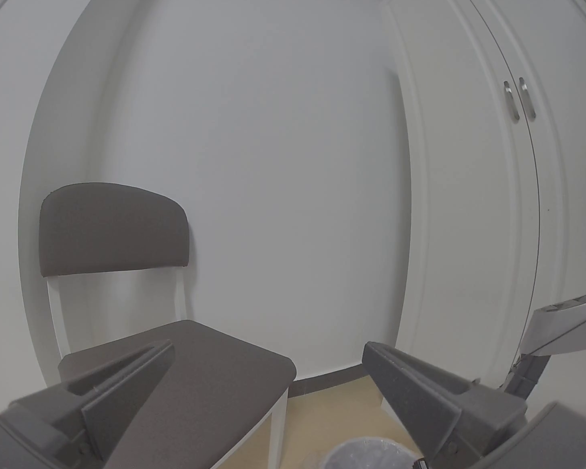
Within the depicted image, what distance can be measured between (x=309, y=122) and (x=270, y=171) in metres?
0.257

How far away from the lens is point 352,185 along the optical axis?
2.696 feet

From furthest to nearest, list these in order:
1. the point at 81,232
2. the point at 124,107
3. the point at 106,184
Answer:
the point at 124,107
the point at 106,184
the point at 81,232

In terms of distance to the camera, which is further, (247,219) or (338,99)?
(338,99)

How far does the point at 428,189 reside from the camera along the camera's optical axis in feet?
1.988

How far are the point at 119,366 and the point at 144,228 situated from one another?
0.490m

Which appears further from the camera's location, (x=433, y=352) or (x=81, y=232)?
(x=433, y=352)

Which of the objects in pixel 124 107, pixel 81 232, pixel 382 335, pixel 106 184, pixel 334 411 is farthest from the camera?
pixel 382 335

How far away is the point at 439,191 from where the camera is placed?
0.567 metres

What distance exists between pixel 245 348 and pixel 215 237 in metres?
0.353

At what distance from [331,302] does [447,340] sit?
0.438 metres

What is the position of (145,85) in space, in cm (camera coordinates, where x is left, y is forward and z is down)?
(48.2, 51.0, -51.9)

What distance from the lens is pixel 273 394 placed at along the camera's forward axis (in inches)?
11.77

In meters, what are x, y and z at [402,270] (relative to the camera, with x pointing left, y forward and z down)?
(-0.537, 0.959, 0.170)

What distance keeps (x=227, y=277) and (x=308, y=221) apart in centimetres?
34.4

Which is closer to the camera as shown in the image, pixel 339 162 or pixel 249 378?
pixel 249 378

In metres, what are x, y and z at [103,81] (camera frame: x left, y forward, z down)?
(0.611, 0.424, -0.532)

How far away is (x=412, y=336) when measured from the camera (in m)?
0.612

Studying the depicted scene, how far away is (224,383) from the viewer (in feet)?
0.976

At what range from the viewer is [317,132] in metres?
0.754

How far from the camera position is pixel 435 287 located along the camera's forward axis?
0.563 meters

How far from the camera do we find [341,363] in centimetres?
84.9

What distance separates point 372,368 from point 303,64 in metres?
1.001
